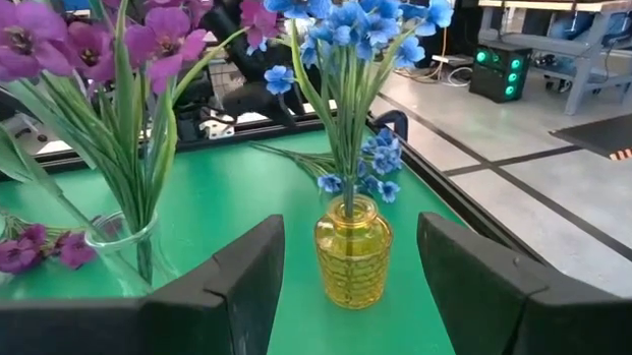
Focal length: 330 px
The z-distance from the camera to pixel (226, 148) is 65 centimetres.
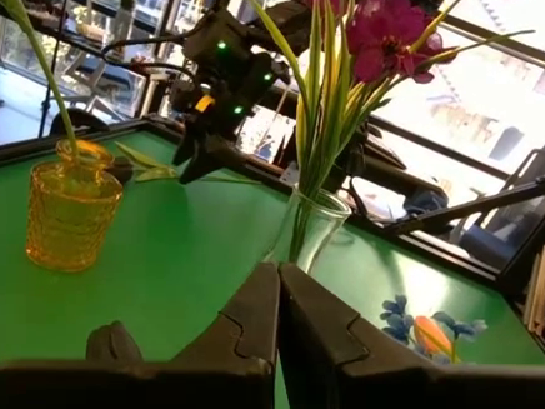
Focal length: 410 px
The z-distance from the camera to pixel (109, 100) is 314 centimetres.
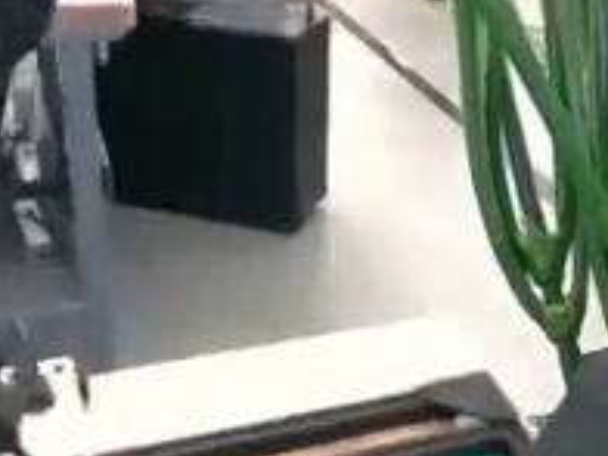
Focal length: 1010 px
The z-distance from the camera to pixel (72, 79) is 197 centimetres.
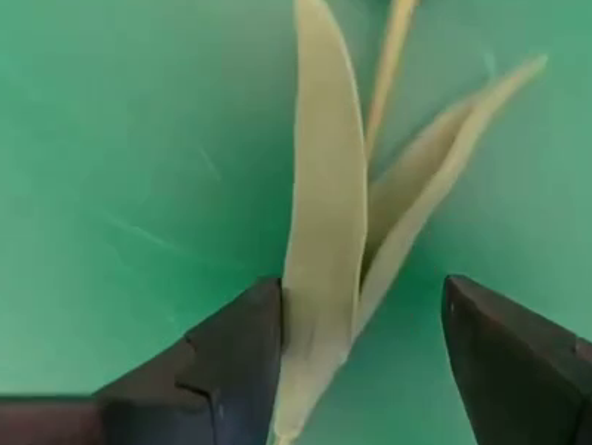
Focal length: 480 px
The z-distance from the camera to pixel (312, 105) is 10 centimetres.
